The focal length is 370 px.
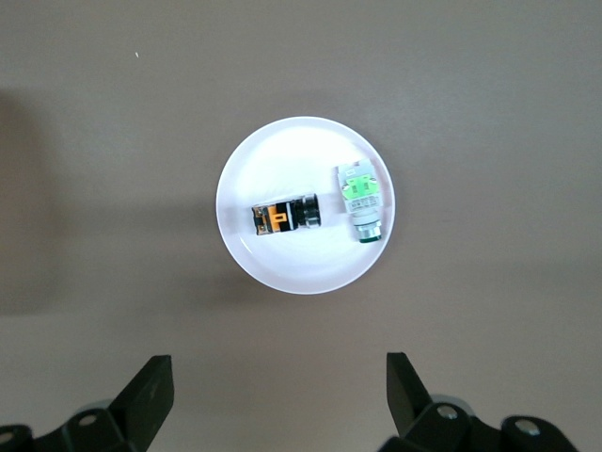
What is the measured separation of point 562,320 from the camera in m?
0.400

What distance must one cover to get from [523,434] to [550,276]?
36.8 cm

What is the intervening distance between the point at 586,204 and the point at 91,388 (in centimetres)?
60.3

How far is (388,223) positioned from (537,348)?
0.752ft

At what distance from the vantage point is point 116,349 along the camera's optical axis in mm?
433

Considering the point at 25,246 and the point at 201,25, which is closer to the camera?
the point at 201,25

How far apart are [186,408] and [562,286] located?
0.456 metres

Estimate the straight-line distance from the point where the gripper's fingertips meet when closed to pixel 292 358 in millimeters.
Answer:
276

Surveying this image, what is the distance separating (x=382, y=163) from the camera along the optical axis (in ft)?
1.185

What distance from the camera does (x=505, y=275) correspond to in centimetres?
39.4

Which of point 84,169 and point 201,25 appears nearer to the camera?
point 201,25

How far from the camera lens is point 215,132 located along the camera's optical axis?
0.384 metres

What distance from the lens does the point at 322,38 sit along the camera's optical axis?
14.27 inches

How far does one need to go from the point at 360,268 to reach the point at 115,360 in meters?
0.314

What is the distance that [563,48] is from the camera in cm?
35.3

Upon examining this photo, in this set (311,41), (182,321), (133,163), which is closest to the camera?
(311,41)

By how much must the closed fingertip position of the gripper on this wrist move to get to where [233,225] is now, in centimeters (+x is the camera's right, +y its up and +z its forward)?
(-6.3, 6.2, 22.7)

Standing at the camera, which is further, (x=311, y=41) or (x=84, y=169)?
(x=84, y=169)

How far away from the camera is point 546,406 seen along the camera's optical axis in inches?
16.47

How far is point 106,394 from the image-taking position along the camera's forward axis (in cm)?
44.4

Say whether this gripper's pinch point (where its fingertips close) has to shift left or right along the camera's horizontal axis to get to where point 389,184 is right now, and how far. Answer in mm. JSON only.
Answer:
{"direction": "right", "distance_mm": 98}

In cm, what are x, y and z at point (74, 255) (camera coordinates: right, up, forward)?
(-26.2, -3.2, 41.5)

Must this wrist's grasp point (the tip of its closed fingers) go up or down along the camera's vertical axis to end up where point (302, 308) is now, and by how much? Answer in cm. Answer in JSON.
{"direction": "down", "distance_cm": 3.2}

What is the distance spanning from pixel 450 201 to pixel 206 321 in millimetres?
303

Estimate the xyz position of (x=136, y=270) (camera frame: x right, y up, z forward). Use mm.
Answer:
(-190, -49, 415)

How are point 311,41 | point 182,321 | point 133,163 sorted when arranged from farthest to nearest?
point 182,321 > point 133,163 > point 311,41

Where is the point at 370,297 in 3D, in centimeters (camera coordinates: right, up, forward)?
(7.5, -7.8, 40.6)
